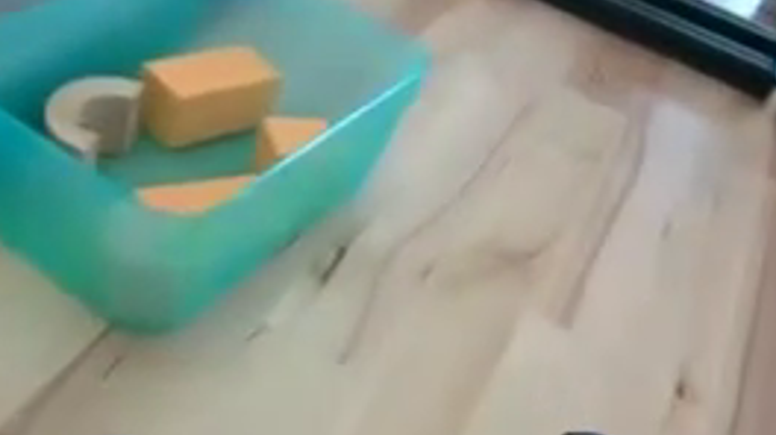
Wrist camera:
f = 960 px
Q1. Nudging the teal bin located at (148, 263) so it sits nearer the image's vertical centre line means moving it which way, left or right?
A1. right

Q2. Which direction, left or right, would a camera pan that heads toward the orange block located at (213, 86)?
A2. left

